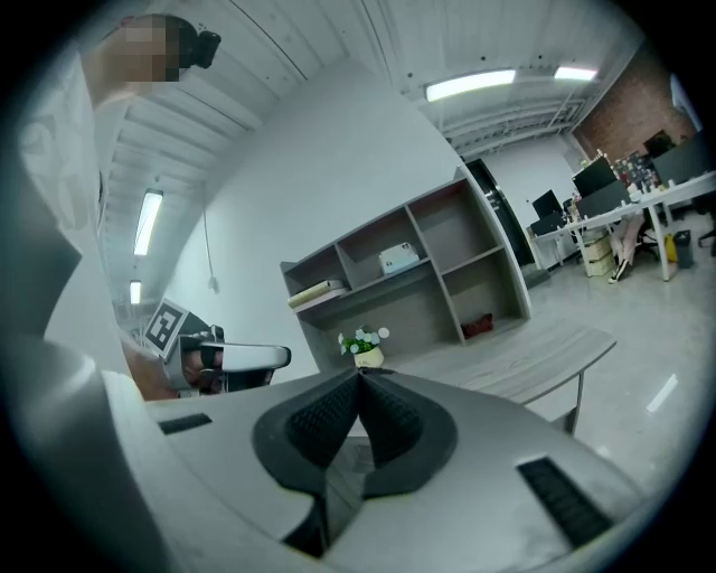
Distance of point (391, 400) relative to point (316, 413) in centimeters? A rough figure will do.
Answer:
3 centimetres.
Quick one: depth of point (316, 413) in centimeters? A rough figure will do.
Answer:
6 centimetres.
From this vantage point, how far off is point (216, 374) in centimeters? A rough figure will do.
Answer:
15 centimetres.
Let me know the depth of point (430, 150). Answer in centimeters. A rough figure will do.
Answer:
64 centimetres.
